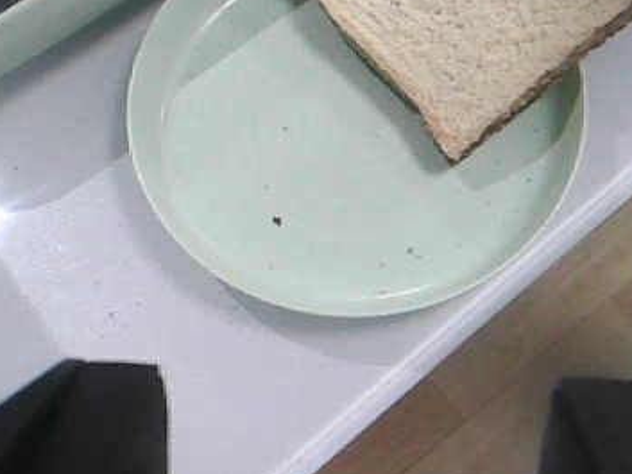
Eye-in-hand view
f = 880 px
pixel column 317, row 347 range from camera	13.5 inches
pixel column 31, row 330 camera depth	13.9 inches
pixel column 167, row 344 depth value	13.7 inches
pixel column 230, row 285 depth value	14.0 inches
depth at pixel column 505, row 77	13.7 inches
